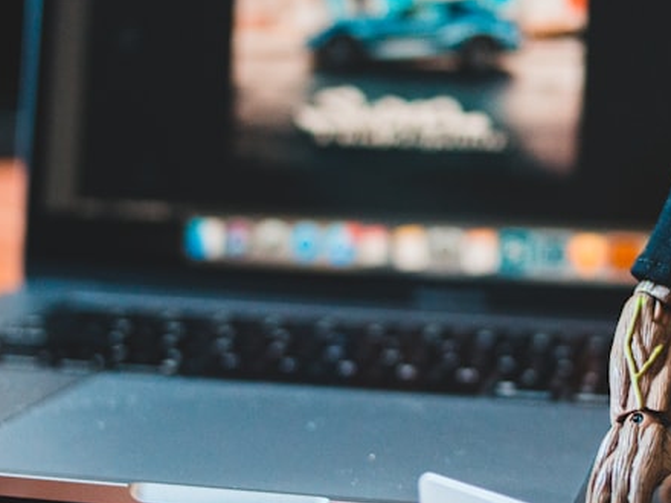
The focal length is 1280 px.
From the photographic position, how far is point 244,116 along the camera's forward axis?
2.60 feet

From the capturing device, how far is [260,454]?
19.0 inches

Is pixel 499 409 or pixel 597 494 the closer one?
pixel 597 494

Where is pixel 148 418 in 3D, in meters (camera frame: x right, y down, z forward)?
(-0.07, 0.07, 0.54)

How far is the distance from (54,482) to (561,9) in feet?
1.36

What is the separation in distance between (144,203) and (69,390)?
24 cm

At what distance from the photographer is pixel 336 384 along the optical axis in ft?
1.90

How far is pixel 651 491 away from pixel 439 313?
0.36 m

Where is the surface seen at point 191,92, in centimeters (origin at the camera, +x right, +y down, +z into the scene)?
(-9, -10, 80)

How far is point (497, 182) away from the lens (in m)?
0.75

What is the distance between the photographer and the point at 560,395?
1.80ft

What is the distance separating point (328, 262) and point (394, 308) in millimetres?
50

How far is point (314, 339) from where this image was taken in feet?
2.17

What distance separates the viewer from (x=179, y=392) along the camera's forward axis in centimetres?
58

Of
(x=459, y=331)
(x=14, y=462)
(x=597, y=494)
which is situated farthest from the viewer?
(x=459, y=331)

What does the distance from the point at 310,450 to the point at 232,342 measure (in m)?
0.18

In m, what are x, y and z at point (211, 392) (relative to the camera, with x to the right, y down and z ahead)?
(-0.05, 0.06, 0.57)

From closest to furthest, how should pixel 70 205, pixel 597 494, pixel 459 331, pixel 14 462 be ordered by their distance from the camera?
pixel 597 494 < pixel 14 462 < pixel 459 331 < pixel 70 205

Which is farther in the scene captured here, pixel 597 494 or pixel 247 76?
pixel 247 76

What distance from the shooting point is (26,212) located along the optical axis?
824mm

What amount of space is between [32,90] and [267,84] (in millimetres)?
146

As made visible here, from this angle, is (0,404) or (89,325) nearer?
(0,404)

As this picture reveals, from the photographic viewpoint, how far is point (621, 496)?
38cm
